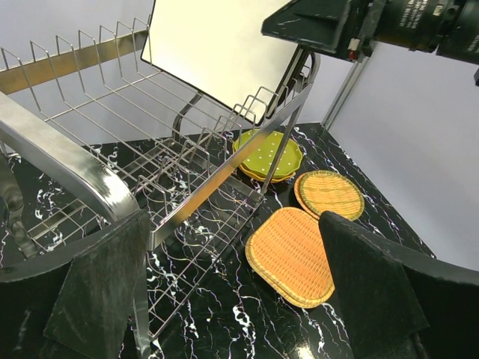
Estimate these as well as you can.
Prompt: Fingertips to the dish rack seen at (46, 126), what's the distance?
Response: 0.152 m

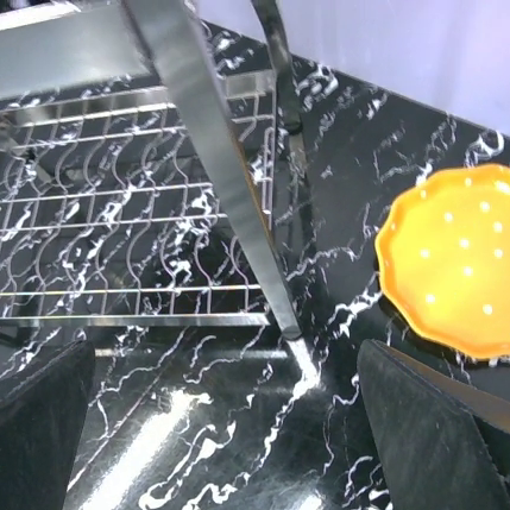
Prompt: Fingertips to the orange plate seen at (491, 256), what's the distance?
Response: 0.379 m

